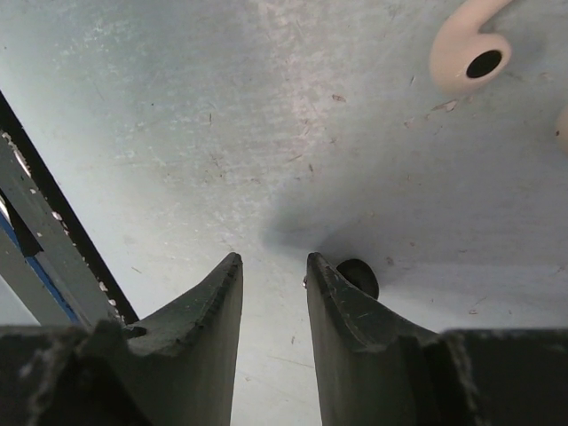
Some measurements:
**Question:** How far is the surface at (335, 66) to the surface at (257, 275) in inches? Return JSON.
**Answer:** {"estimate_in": 3.9}

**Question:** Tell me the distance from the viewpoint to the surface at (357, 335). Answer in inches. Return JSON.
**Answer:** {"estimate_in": 2.9}

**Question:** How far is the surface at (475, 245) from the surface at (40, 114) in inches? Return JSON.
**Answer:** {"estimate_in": 7.3}

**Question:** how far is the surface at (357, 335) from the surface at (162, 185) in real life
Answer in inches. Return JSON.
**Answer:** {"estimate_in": 4.6}

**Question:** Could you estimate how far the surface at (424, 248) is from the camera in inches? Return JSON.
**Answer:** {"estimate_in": 5.0}

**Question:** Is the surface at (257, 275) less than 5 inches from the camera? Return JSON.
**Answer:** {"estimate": false}

